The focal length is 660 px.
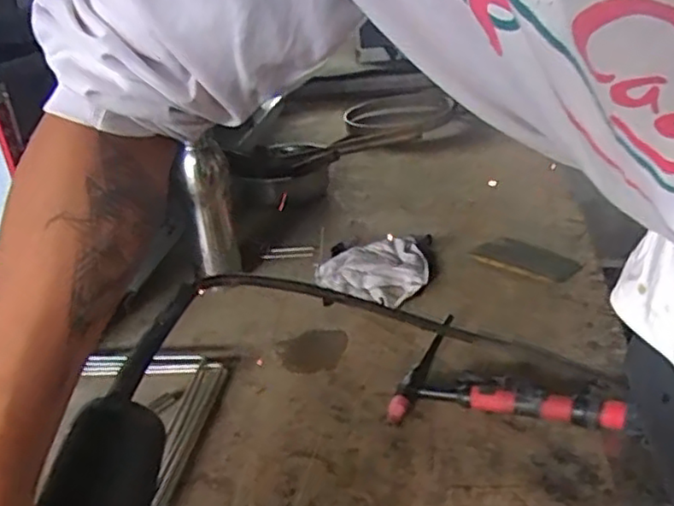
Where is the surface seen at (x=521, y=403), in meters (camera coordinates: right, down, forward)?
(0.168, 0.138, 0.604)

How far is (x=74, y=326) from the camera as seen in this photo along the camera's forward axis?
358 millimetres

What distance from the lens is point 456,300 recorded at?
0.821m

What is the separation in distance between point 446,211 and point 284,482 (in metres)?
0.597

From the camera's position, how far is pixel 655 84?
205 mm

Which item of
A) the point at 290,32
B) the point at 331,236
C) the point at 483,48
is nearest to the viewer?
the point at 483,48

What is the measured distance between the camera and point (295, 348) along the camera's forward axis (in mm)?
754

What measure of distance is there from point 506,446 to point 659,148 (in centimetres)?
42.5

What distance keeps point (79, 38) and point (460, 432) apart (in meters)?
0.458

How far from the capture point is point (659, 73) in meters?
0.201

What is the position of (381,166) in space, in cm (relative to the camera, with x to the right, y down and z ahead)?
(9.1, -17.8, 135.8)

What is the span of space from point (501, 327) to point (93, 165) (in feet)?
1.710

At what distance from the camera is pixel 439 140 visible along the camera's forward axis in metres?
1.415

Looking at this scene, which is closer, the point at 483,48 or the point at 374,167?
the point at 483,48

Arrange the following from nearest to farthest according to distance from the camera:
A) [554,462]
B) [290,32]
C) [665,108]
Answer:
[665,108] < [290,32] < [554,462]

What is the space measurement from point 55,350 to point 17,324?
2.4 centimetres

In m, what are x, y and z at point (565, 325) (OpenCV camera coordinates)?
(0.259, 0.082, 0.747)

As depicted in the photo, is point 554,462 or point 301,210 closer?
point 554,462

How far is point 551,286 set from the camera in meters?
0.827

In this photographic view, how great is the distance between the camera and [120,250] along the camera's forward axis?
1.244ft

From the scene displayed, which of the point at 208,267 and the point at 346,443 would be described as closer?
the point at 346,443

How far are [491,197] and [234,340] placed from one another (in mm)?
535

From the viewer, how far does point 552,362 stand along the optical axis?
69.0cm
